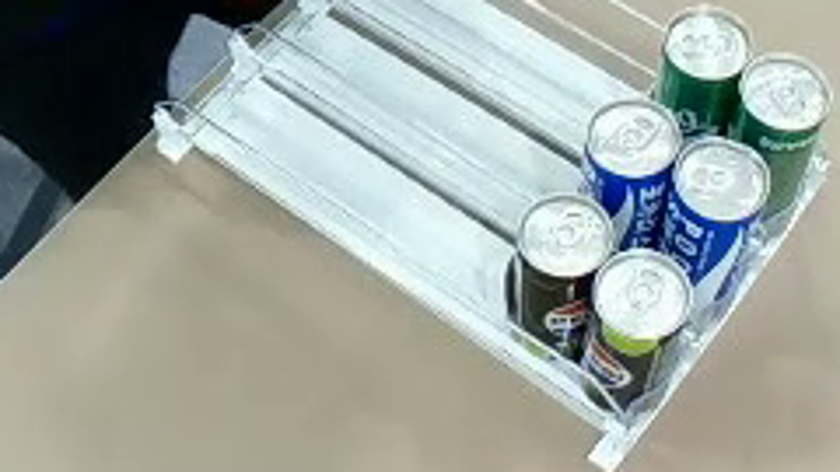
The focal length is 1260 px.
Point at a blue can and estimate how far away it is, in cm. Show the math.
Position in the image: (631, 148)
Opposite edges: (585, 165), (671, 181)
Size in the image = sqrt((671 - 585)^2 + (181 - 165)^2) = 87 px
Actual size ≈ 4.8 cm
Distance from the camera = focal length * actual size / size in the image = 1260 * 4.8 / 87 = 69.5 cm
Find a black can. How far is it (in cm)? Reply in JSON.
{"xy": [561, 246], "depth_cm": 65.2}
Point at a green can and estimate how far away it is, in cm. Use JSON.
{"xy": [778, 89], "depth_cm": 66.1}
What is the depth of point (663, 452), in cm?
71.6
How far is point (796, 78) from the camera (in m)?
0.664
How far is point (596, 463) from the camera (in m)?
0.717
